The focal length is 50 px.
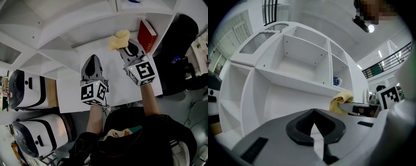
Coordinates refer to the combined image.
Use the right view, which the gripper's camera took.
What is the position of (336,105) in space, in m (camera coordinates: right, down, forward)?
(0.088, 0.082, 0.162)

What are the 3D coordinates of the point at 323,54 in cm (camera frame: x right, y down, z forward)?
(9.9, -25.9, 38.5)

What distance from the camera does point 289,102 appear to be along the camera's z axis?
0.39 meters

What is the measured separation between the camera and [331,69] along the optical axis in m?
0.31

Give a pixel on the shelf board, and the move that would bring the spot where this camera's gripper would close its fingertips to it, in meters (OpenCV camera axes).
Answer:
(296, 81), offset (-0.087, -0.063, 0.122)

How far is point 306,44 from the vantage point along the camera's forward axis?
318 millimetres

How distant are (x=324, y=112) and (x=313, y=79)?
44.4 centimetres

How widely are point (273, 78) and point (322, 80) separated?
0.32 m

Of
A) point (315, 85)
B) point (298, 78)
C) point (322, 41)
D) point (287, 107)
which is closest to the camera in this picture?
point (298, 78)

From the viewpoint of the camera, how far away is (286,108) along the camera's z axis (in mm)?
369

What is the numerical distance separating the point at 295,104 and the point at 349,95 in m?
0.41

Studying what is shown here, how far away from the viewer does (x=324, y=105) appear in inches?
19.69

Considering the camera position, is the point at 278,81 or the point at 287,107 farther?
the point at 287,107

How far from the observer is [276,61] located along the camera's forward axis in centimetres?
34.1

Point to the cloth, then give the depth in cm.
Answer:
(342, 100), 13.9 cm

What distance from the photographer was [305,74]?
49.9 centimetres

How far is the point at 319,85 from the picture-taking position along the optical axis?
24.1 centimetres

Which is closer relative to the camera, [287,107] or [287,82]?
[287,82]

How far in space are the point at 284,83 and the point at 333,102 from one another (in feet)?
1.03
